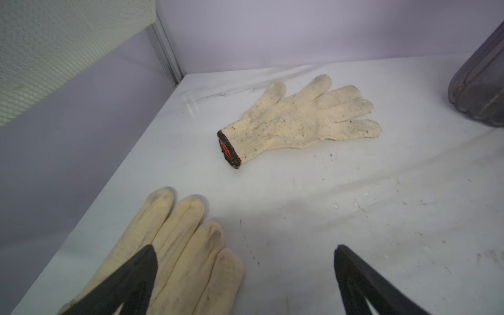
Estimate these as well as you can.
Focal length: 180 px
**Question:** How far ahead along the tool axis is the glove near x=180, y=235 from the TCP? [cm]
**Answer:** Approx. 6.2 cm.

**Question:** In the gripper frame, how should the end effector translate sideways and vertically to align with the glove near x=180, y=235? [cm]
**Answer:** It's 6.7 cm left and 5.8 cm down.

